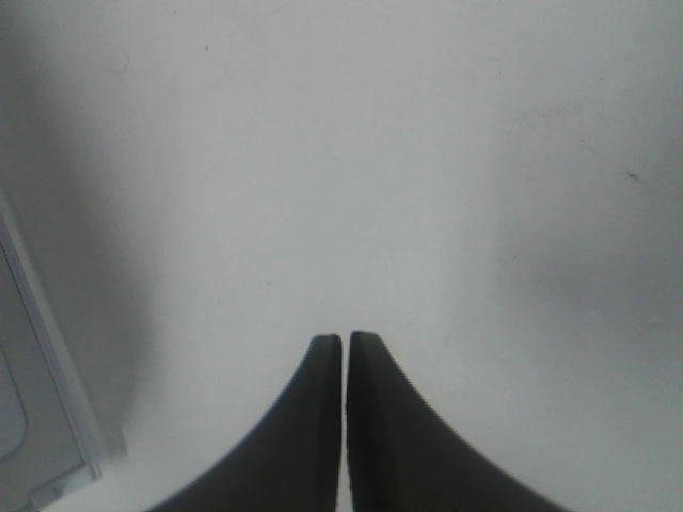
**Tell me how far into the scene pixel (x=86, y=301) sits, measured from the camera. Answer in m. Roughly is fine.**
0.30 metres

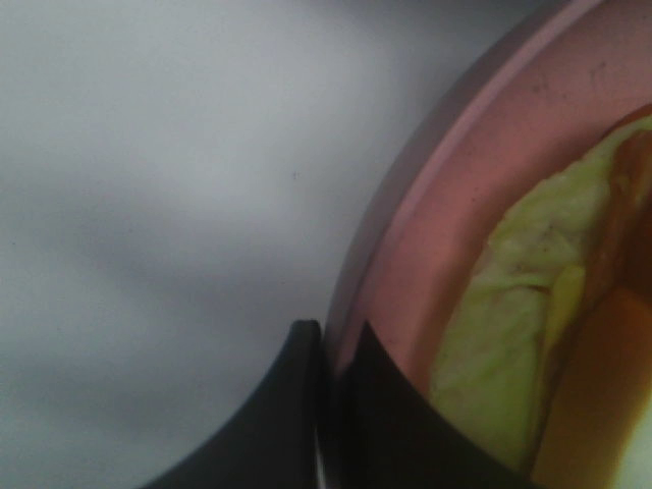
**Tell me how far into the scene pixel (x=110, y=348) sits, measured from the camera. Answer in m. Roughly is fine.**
0.22 metres

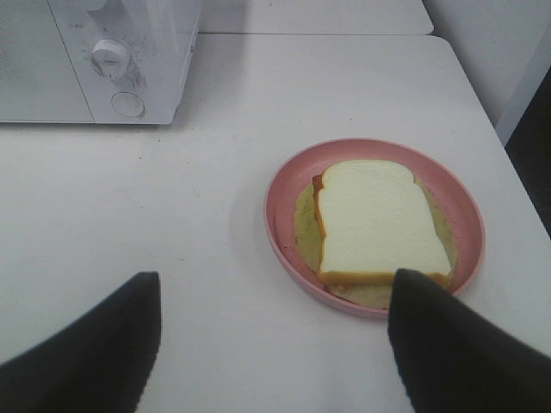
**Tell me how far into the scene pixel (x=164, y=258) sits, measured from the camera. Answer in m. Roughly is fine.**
0.41 metres

